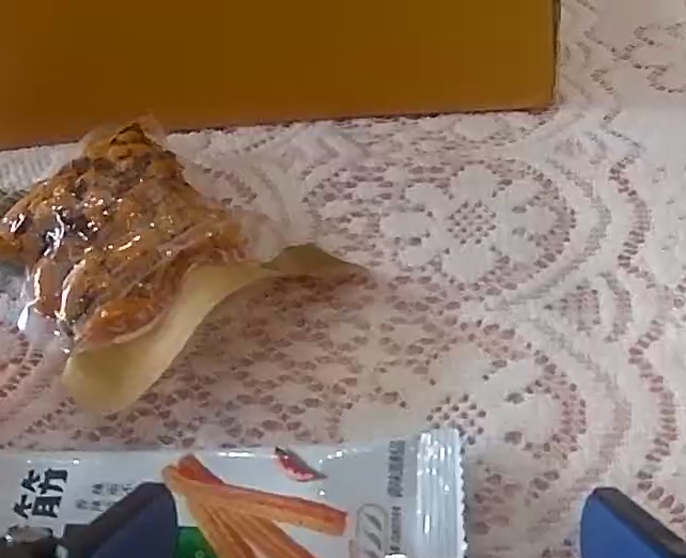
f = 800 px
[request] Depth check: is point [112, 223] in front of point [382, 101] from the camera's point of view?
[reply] yes
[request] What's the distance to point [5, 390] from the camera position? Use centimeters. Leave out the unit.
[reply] 21.2
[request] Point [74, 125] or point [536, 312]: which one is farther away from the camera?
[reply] point [74, 125]
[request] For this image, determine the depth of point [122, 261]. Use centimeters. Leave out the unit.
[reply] 21.3
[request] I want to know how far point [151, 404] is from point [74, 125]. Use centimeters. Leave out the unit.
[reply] 14.5
